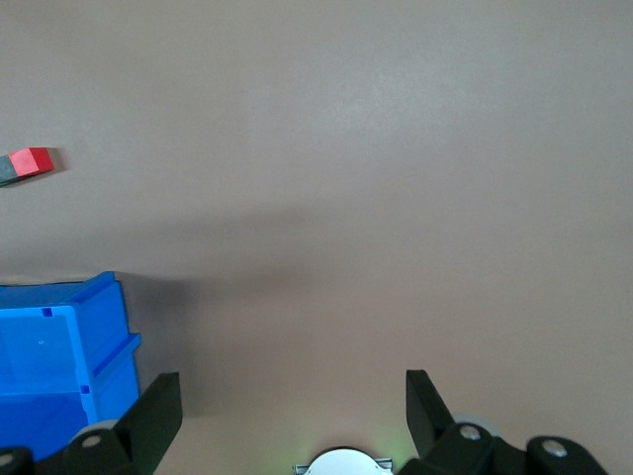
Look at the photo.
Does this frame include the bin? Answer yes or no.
yes

